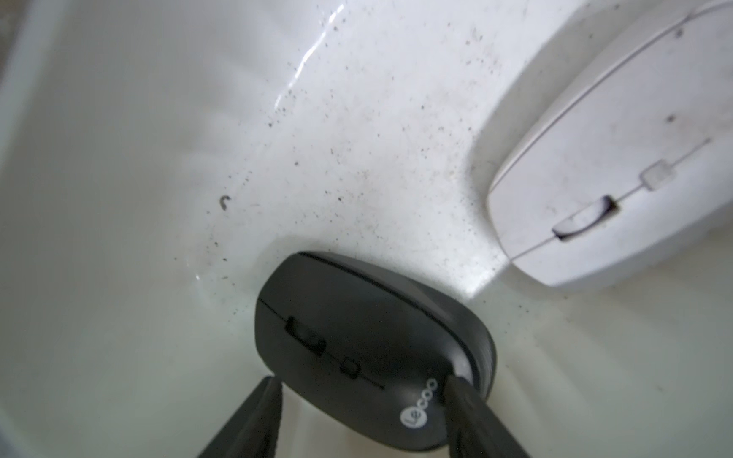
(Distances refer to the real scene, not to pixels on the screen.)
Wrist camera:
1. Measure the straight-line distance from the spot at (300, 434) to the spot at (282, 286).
Around 2.8 inches
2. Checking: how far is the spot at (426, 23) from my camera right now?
Around 3.6 inches
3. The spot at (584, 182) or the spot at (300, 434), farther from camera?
The spot at (300, 434)
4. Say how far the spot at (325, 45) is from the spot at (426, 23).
Around 1.3 inches
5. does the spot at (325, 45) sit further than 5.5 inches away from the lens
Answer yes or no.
No
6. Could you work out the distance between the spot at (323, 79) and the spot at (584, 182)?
Around 3.6 inches
